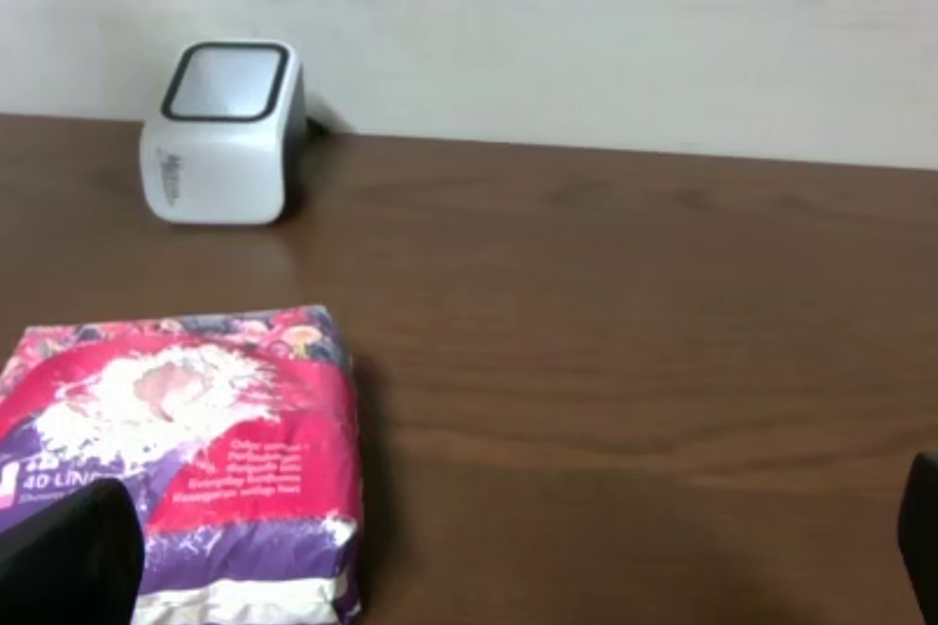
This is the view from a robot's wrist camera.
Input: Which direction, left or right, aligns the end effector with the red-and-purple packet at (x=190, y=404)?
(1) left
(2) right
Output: 1
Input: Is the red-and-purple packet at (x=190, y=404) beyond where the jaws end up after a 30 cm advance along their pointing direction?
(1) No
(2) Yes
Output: 1
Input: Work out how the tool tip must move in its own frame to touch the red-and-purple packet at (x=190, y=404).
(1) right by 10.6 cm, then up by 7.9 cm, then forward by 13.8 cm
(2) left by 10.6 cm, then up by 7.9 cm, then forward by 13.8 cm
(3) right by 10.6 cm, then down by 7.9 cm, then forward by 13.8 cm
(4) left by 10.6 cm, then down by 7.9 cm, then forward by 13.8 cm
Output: 4
